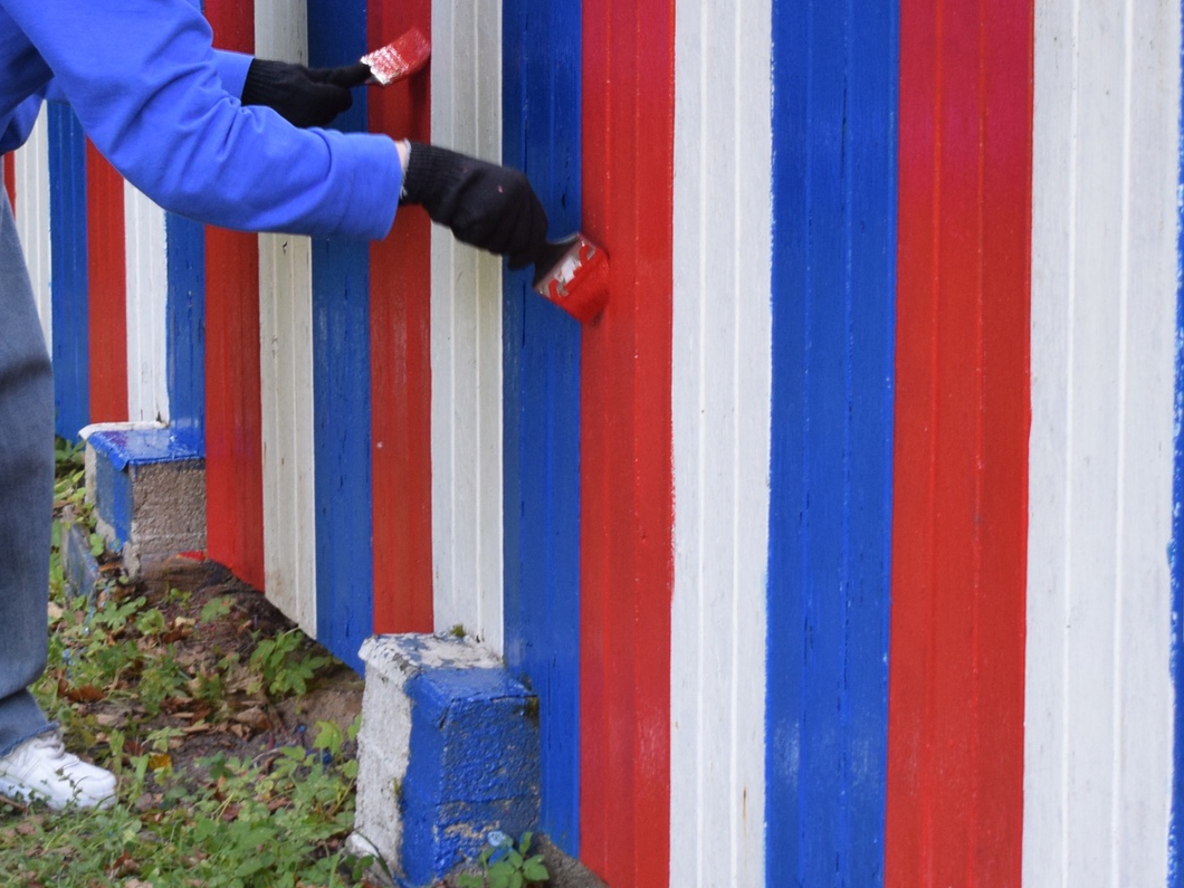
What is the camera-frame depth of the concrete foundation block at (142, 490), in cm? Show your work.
Opposite edges: (138, 422), (138, 576)
Physical size across the view ≈ 26.1 cm
Size in the image = 576 - 422 = 154 px
Focal length ≈ 2820 px
Distance = focal length * physical size / size in the image = 2820 * 26.1 / 154 = 477.9 cm
